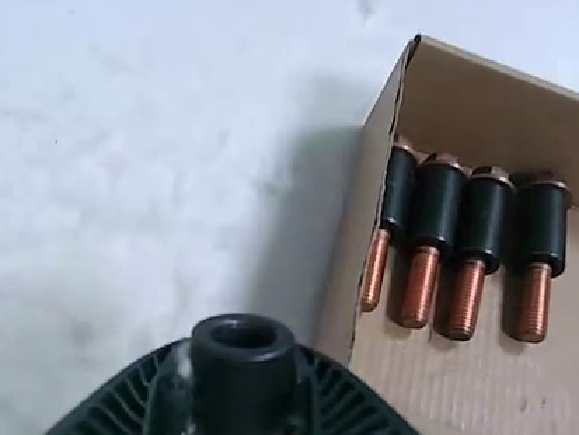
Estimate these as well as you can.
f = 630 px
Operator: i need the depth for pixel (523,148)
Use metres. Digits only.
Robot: 0.256
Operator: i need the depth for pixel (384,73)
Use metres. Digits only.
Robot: 0.299
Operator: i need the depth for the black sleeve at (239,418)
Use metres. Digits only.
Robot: 0.122
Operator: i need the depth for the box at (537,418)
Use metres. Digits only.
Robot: 0.218
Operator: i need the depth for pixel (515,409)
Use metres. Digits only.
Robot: 0.218
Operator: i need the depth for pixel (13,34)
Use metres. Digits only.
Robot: 0.252
